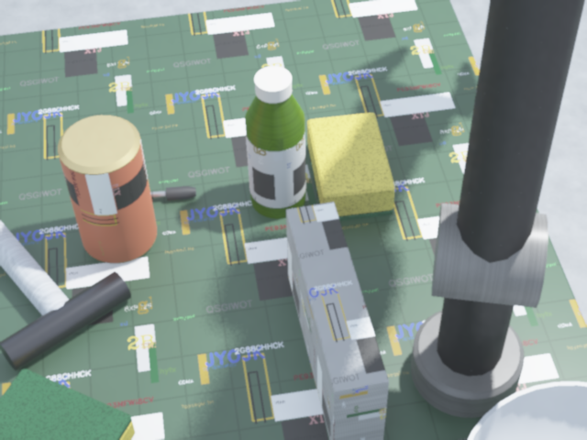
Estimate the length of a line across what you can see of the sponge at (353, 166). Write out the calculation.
True span ≈ 6.7 cm
Endpoints: (313, 175), (386, 159)
Span in the image = √((386 - 313)² + (175 - 159)²) = 75 px
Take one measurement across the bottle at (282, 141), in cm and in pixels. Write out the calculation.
True span ≈ 4.9 cm
Endpoints: (247, 144), (304, 140)
Span in the image = √((304 - 247)² + (144 - 140)²) = 57 px
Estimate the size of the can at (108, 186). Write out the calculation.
True span ≈ 13.2 cm
Endpoints: (91, 116), (128, 261)
Span in the image = √((128 - 91)² + (261 - 116)²) = 150 px
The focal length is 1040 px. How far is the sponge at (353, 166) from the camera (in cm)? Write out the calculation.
Distance from the camera = focal length · true span / span in the image = 1040 · 6.7 / 75 = 92.9 cm
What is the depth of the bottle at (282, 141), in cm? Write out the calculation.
Distance from the camera = focal length · true span / span in the image = 1040 · 4.9 / 57 = 89.4 cm
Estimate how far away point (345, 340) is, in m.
0.741
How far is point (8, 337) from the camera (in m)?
0.826
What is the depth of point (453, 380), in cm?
78.1
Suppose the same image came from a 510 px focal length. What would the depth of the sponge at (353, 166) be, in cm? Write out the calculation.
Distance from the camera = focal length · true span / span in the image = 510 · 6.7 / 75 = 45.6 cm
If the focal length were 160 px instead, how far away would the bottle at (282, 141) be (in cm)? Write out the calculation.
Distance from the camera = focal length · true span / span in the image = 160 · 4.9 / 57 = 13.8 cm
